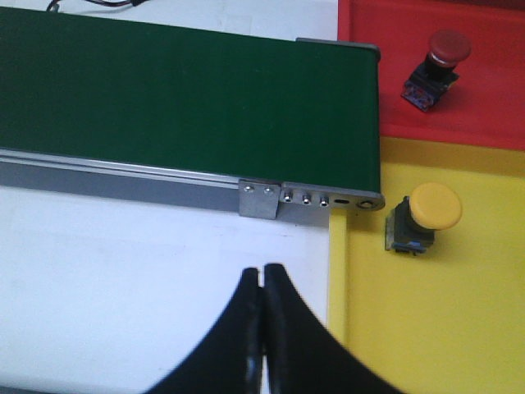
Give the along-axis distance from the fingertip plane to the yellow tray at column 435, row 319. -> ~179 millimetres
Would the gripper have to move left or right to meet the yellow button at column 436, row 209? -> right
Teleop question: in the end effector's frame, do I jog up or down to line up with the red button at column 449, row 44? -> up
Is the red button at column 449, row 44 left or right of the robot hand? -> right
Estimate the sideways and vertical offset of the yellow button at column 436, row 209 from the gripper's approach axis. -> right by 126 millimetres and down by 49 millimetres
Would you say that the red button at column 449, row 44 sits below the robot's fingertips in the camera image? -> no
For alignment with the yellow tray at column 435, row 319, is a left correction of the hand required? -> no
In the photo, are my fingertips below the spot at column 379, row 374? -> no
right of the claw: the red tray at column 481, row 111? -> yes
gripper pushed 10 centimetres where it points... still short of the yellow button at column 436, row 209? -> yes
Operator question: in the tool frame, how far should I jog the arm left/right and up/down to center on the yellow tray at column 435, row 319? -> right by 140 millimetres and down by 148 millimetres
